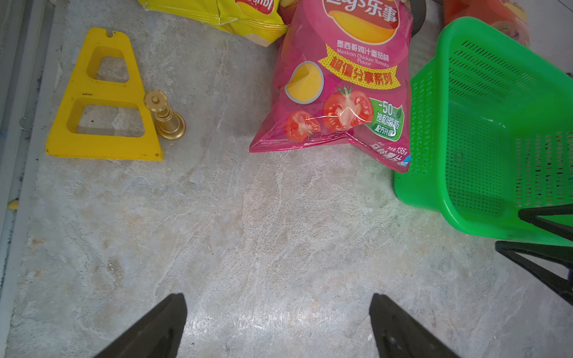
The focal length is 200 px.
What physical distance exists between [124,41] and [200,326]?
0.30m

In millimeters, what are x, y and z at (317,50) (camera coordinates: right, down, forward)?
(38, -129, 203)

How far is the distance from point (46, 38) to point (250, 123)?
0.23 meters

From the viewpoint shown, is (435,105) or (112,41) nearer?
(112,41)

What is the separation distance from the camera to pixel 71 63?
21.2 cm

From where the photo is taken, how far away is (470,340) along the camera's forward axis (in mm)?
361

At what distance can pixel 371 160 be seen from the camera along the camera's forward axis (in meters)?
0.32

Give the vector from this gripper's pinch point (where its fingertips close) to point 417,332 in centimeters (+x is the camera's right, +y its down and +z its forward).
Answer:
(4.6, -0.5, -2.9)

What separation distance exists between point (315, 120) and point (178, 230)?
7.46 inches

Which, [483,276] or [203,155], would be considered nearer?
[203,155]

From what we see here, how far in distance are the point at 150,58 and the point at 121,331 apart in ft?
0.93

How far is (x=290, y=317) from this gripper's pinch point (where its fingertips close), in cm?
20.0

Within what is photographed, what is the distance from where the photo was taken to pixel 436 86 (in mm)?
238

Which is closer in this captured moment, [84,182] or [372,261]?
[84,182]

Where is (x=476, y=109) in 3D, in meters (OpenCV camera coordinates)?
(0.398, -0.146, 0.404)

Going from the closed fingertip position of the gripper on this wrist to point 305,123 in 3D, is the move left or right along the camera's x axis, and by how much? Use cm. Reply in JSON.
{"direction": "right", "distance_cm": 2.7}

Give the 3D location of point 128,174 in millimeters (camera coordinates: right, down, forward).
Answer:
(-165, -13, 219)

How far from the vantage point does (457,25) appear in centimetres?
25.6

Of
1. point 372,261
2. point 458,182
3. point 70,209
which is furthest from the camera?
point 458,182

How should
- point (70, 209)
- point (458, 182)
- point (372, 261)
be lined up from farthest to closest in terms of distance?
point (458, 182)
point (372, 261)
point (70, 209)

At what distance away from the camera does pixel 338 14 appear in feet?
0.69

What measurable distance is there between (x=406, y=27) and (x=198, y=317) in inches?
15.66

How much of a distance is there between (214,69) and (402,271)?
0.39 m

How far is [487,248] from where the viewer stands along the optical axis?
39.5 centimetres

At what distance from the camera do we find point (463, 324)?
14.11 inches

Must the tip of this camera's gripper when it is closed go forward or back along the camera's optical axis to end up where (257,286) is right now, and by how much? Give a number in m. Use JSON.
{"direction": "forward", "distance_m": 0.156}

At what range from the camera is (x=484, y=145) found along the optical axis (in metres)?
0.41
